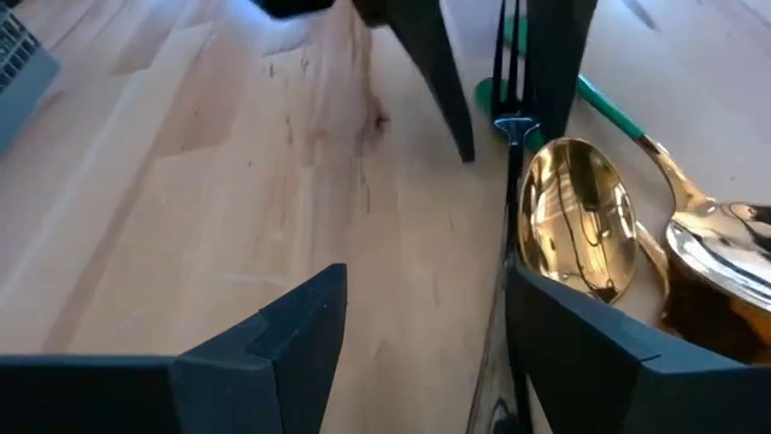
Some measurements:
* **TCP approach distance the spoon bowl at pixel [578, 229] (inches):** 0.4
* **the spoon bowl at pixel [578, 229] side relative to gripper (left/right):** right
